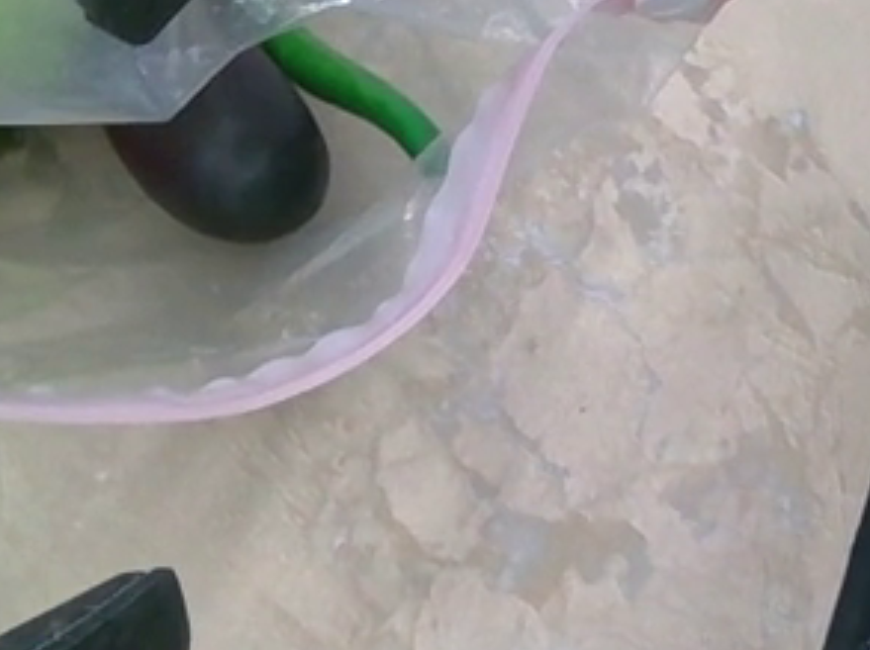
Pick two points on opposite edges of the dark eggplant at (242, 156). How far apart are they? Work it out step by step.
True span ≈ 4.7 cm
Endpoints: (158, 204), (313, 117)
Apparent span = √((313 − 158)² + (204 − 117)²) = 178 px
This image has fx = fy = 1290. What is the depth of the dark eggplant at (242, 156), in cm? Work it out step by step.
Depth = focal length × true span / apparent span = 1290 × 4.7 / 178 = 34.1 cm
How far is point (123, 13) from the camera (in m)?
0.235
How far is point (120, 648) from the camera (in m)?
0.128
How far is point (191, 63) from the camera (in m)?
0.254
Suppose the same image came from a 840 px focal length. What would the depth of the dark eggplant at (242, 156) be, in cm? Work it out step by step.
Depth = focal length × true span / apparent span = 840 × 4.7 / 178 = 22.2 cm
